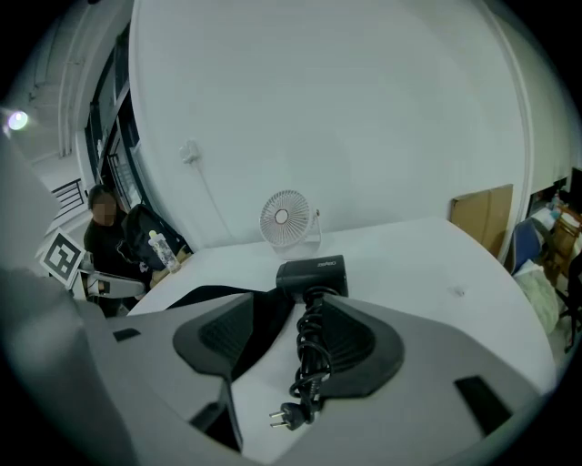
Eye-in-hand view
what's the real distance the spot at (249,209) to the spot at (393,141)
61.9 cm
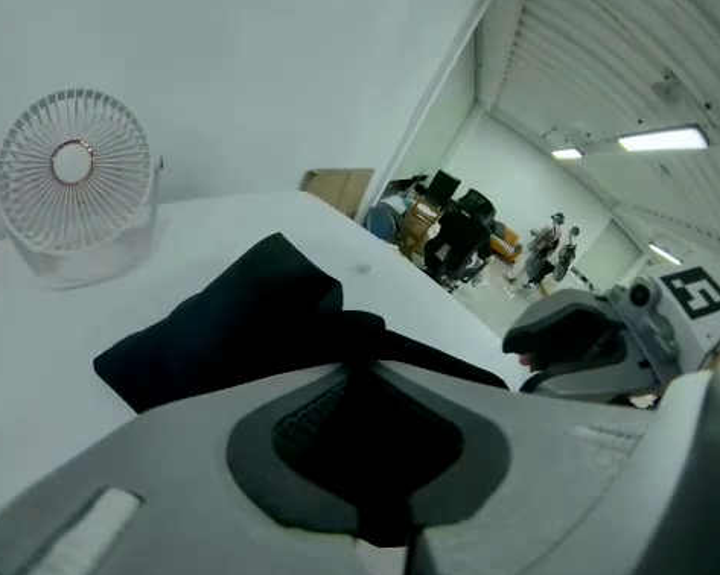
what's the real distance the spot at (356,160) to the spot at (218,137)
72.9 cm
